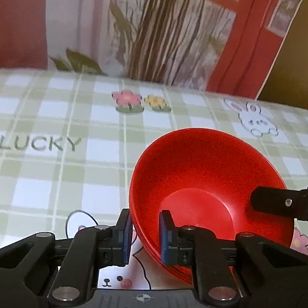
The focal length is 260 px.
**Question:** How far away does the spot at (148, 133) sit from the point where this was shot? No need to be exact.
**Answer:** about 32 cm

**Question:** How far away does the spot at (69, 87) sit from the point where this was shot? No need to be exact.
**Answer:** about 35 cm

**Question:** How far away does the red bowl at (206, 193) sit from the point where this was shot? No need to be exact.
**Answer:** about 21 cm

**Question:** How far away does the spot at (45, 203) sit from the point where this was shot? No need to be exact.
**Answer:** about 22 cm

